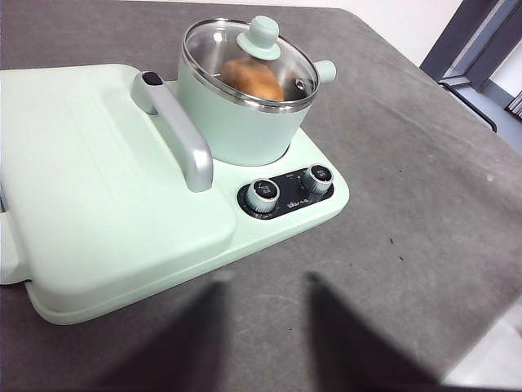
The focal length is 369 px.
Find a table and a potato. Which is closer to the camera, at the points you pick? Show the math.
Table: at (424, 213), depth ≈ 57.2 cm
Potato: at (252, 78), depth ≈ 40.0 cm
Comparison: 40.0 < 57.2
Closer: potato
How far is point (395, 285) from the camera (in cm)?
46.1
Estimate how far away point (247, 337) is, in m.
0.36
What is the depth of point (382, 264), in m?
0.47
